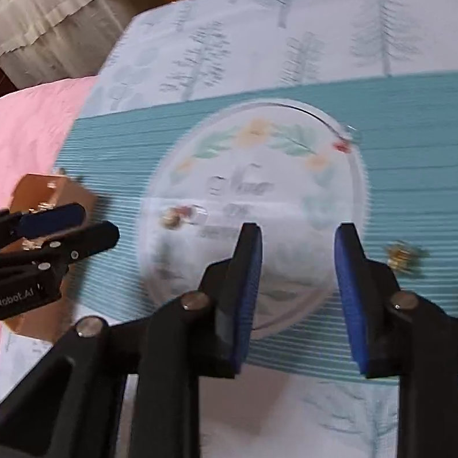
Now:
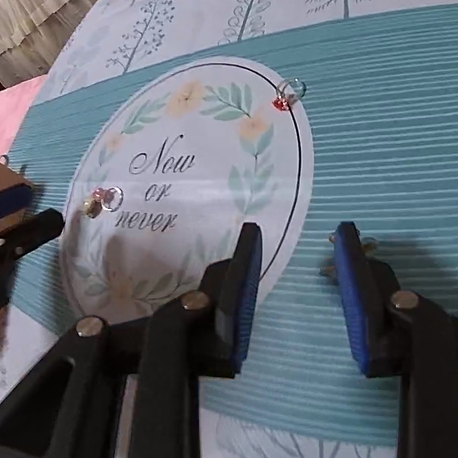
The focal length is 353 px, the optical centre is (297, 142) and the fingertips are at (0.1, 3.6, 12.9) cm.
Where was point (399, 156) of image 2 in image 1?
[431, 190]
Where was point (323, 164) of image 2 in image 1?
[376, 195]
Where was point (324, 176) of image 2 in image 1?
[377, 203]
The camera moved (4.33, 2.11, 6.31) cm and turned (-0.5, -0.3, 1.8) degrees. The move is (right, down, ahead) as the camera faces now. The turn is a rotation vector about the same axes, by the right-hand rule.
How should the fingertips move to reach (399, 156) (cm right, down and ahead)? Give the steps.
Same point in image 1: (431, 190)
Lens distortion: too large to triangulate
Estimated depth ≈ 15.8 cm
Right of the camera = (x - centre x) * depth / focal length = (399 - 297) * 15.8 / 353 = 4.6 cm
Down from the camera = (y - centre y) * depth / focal length = (156 - 142) * 15.8 / 353 = 0.6 cm
Offset = (right, down, depth) - fingertips = (4.6, 0.6, 15.8) - (0.1, 3.6, 12.9) = (4.5, -3.0, 2.9) cm
Between the fingers? no
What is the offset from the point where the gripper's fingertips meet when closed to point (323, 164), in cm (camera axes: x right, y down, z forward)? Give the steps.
Same point in image 1: (376, 195)
Lens distortion: small
With the camera's turn undone = (376, 195) rotated by (0.5, 0.3, -1.8) degrees = (379, 189)
Shift in x = 379 - 323 = 56 px
Pixels from centre = 379 - 297 = 82 px
Depth = (focal length * move right - pixels from centre * move ahead) / shift = (353 * 4.33 - 82 * 6.31) / 56 = (1528.49 - 517.42) / 56 = 1011.07 / 56 = 18.1 cm
Right of the camera = (x - centre x) * depth / focal length = (323 - 297) * 18.1 / 353 = 1.3 cm
Down from the camera = (y - centre y) * depth / focal length = (164 - 142) * 18.1 / 353 = 1.1 cm
Offset = (right, down, depth) - fingertips = (1.3, 1.1, 18.1) - (0.1, 3.6, 12.9) = (1.2, -2.5, 5.2) cm
Between the fingers? no
